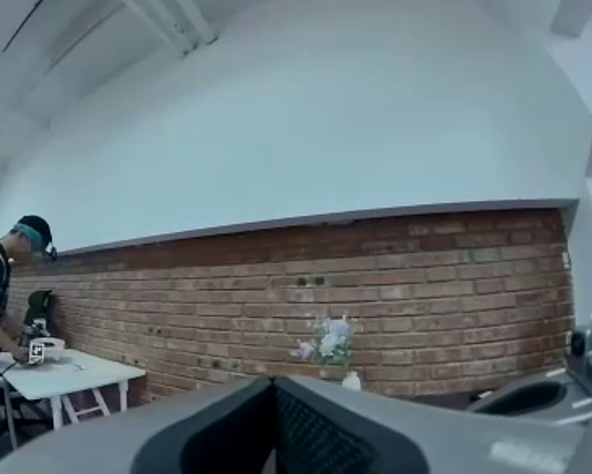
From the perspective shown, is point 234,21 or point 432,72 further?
point 234,21

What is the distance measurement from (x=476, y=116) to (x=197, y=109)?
124.4cm

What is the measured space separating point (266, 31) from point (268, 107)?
0.64 meters

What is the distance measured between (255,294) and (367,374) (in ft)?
1.70

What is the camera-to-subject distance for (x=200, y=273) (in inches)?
40.80

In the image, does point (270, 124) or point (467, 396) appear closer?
point (467, 396)

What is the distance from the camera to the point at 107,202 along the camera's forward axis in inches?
44.92

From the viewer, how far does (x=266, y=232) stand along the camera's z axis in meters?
1.01

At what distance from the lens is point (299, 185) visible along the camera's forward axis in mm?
880

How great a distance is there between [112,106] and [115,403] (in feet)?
6.42

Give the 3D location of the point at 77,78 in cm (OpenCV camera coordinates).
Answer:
(-194.4, -151.2, 150.3)

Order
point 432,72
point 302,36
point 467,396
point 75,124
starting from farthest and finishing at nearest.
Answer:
point 75,124 > point 302,36 > point 432,72 > point 467,396

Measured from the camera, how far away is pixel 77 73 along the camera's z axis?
4.790 feet

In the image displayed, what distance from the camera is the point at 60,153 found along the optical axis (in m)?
1.51

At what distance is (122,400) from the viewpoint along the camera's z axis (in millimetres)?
802

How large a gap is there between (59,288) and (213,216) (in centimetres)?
149.5

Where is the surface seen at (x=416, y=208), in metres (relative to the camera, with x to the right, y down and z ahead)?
(0.404, -0.097, 0.795)

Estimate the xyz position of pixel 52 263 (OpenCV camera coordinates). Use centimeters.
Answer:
(-190.0, 19.2, 136.8)

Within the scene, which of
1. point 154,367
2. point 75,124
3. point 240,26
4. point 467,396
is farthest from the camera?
point 75,124

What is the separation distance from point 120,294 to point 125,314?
118 millimetres

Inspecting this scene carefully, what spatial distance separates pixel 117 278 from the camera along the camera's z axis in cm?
114.7

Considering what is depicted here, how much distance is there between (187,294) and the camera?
1023 millimetres

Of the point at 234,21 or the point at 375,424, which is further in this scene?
the point at 234,21
